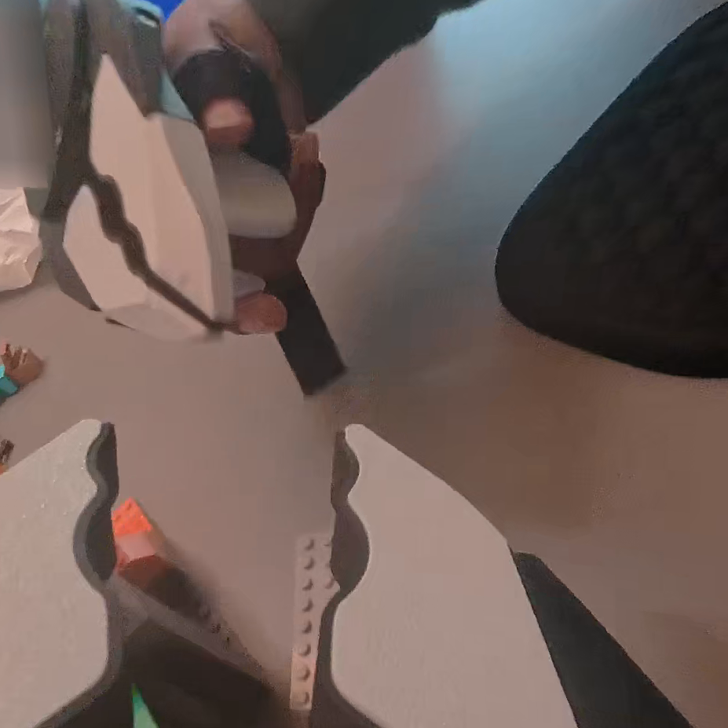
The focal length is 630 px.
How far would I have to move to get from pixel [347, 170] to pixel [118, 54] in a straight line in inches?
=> Just about 9.0 inches.
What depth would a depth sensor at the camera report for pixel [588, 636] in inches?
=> Roughly 3.2 inches from the viewpoint.
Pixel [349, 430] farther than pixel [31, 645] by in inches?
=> Something like 2.3 inches.
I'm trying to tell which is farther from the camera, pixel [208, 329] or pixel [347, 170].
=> Pixel [347, 170] lies farther out.
